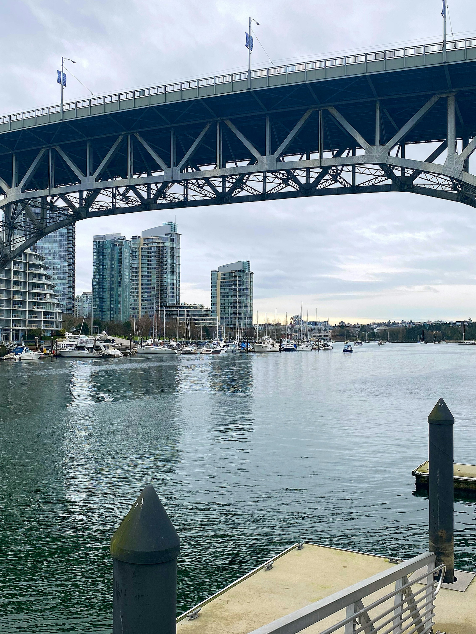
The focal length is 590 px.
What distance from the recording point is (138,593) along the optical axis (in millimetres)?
3189

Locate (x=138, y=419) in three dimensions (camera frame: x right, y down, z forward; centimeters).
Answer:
(-544, 565, 3260)

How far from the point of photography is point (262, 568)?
9.49m

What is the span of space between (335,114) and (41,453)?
24.0 m

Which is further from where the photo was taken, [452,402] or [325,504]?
[452,402]

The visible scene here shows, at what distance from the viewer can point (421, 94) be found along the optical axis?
31784 millimetres

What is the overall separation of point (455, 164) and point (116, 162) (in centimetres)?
3041

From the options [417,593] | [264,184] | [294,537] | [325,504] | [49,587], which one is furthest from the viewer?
[264,184]

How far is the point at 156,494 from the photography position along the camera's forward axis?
3.36m

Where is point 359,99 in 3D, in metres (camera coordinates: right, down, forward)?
(6.79, -12.17, 33.48)

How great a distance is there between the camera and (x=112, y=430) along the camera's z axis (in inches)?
1149

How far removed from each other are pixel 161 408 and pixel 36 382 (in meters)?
21.4

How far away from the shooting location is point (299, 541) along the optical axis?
1292cm

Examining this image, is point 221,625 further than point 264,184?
No

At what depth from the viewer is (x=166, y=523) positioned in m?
3.25

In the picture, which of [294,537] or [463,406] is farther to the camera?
[463,406]

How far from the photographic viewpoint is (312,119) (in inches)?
1501

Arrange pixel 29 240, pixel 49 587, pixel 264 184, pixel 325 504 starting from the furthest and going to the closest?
pixel 29 240 > pixel 264 184 > pixel 325 504 > pixel 49 587

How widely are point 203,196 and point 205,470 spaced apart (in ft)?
78.1

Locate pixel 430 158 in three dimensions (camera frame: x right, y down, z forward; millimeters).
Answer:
(10959, -9025, 33886)

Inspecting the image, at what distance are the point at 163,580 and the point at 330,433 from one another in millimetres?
26508

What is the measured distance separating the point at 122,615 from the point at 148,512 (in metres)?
0.55

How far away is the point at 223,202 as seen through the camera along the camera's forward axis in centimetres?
3895
